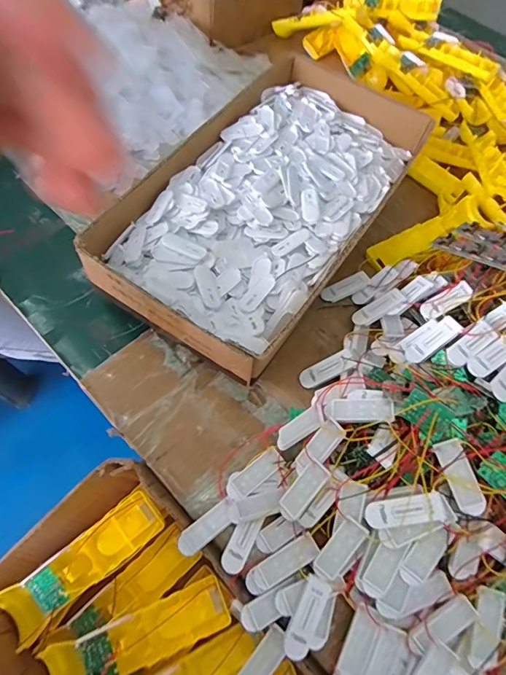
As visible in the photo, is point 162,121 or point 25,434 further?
point 25,434

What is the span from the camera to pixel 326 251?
1.527 ft

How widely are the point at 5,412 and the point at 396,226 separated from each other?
1.067 meters

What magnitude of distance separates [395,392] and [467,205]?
310 mm

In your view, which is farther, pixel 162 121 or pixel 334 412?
pixel 162 121

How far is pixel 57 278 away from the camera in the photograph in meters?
0.485

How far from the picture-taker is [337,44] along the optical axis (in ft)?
2.465

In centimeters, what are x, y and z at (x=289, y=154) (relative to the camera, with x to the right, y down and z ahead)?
(4.5, -22.4, 51.8)

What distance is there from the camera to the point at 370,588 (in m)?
0.328

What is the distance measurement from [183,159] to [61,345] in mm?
245

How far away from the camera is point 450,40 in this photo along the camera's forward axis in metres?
0.690

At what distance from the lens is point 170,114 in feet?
1.934

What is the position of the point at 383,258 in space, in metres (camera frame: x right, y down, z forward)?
(0.156, -0.095, 0.508)

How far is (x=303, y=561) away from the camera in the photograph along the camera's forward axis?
0.346m

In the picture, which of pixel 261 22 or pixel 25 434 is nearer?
pixel 261 22

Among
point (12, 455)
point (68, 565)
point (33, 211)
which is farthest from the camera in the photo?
point (12, 455)

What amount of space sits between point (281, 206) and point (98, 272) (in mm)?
217

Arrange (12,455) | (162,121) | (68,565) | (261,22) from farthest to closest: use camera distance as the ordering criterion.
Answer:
(12,455) > (261,22) > (162,121) > (68,565)

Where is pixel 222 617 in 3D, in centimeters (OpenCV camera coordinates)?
(-2.8, 24.9, 37.8)

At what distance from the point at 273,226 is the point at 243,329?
13.3cm

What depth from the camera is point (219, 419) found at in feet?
1.372

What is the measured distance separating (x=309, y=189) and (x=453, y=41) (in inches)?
17.51

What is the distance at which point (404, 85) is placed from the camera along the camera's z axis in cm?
67.1
